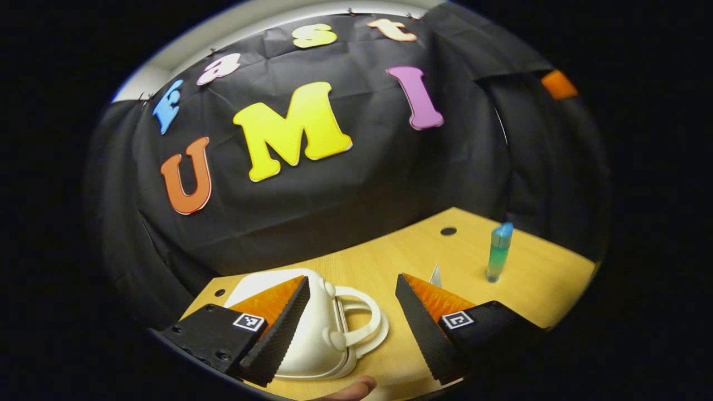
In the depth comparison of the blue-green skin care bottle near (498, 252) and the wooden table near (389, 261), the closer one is the blue-green skin care bottle.
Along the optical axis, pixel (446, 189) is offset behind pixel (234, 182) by 5.0 inches.
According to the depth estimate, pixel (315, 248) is 21.5 inches from the camera.
